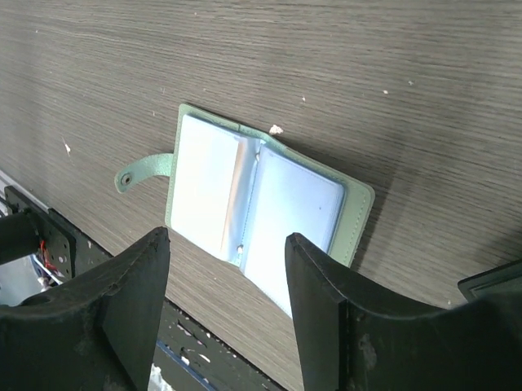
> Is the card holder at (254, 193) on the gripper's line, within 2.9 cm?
nope
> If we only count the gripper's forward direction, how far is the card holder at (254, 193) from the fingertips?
6.6 cm
